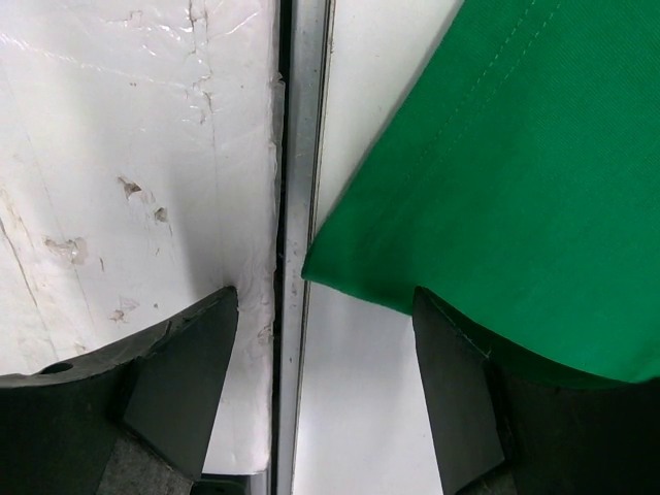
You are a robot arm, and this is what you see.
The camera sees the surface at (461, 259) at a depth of 0.145 m.
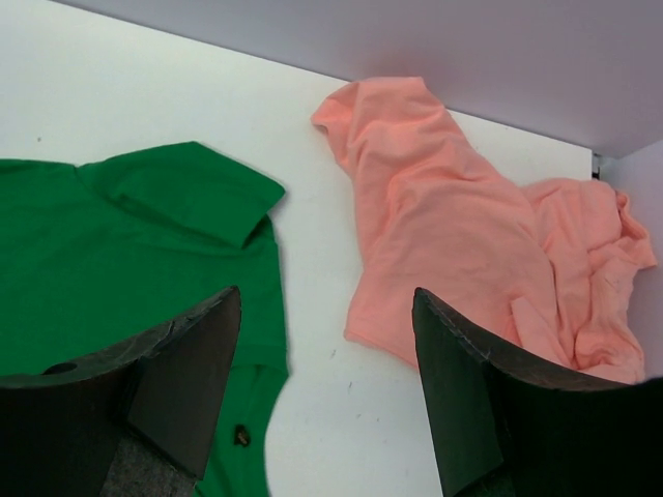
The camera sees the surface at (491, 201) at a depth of 0.431 m.
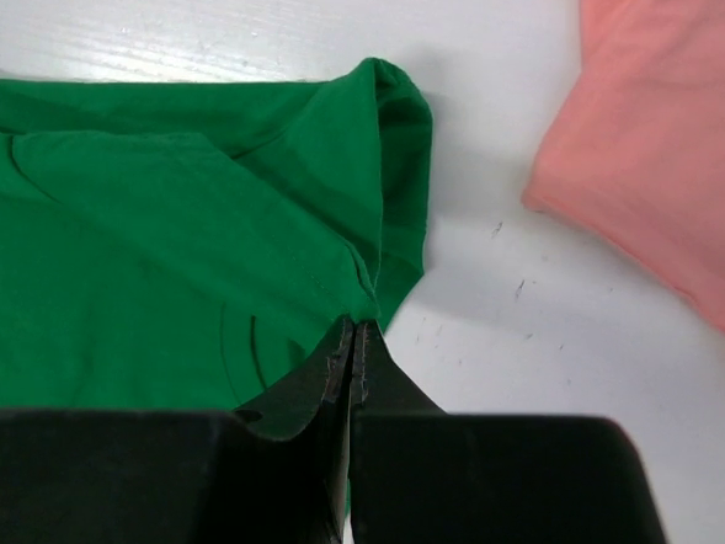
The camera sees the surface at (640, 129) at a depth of 0.239 m.
